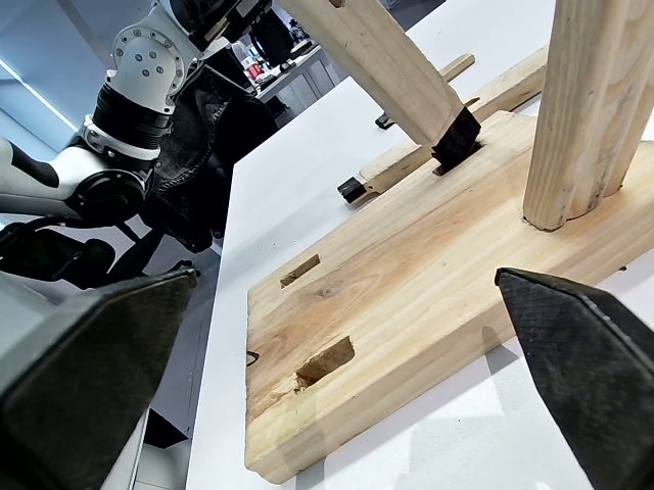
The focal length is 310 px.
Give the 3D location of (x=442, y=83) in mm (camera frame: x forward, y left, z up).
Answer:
(198, -69, 113)

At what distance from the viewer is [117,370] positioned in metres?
0.064

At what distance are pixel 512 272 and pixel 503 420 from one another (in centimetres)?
6.7

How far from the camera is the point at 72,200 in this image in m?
0.297

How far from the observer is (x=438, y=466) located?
12.2 cm

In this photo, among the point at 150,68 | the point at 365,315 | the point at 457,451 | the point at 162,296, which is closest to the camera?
the point at 162,296

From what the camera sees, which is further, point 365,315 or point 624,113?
point 365,315

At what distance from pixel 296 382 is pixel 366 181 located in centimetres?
19.7

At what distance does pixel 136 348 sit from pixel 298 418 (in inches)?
3.87

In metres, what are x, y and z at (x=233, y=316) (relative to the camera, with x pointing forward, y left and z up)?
(0.303, 0.100, -0.055)

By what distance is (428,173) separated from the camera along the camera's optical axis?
9.20 inches

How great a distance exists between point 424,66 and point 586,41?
117 mm

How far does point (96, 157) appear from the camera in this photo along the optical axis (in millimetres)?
306

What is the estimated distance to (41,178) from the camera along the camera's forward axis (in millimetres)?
279

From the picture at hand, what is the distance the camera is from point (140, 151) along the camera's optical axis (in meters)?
0.317

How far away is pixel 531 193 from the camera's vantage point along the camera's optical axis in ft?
0.452

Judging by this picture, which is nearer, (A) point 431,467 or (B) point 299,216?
(A) point 431,467

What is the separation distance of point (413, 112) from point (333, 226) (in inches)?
5.47

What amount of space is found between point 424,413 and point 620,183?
0.425 feet

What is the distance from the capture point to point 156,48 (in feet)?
0.899

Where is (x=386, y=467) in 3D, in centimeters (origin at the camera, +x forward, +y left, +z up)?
(13.2, -2.2, -8.8)

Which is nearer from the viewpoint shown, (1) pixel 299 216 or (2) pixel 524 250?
(2) pixel 524 250

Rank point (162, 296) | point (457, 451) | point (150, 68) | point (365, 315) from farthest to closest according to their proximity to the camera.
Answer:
point (150, 68) → point (365, 315) → point (457, 451) → point (162, 296)
